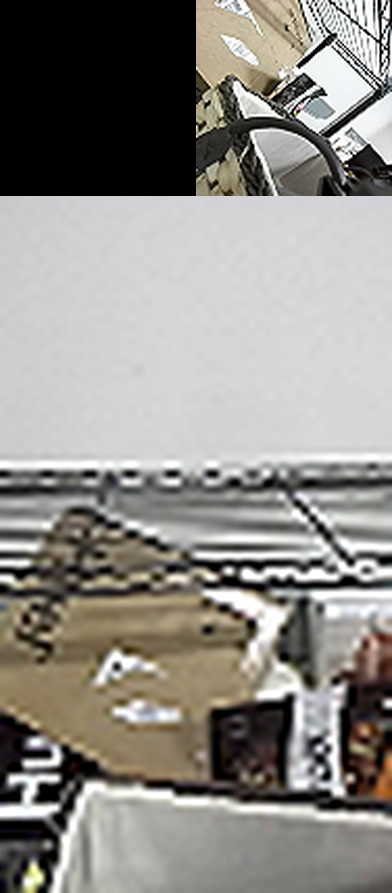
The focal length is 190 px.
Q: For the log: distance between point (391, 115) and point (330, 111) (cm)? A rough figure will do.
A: 225 cm
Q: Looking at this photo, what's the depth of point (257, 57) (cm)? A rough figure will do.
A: 32 cm
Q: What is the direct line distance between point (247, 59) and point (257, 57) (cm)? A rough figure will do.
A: 2 cm
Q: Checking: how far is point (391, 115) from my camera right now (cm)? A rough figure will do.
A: 321 cm
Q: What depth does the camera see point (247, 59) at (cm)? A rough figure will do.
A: 30 cm
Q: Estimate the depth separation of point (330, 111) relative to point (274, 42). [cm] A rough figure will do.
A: 112 cm
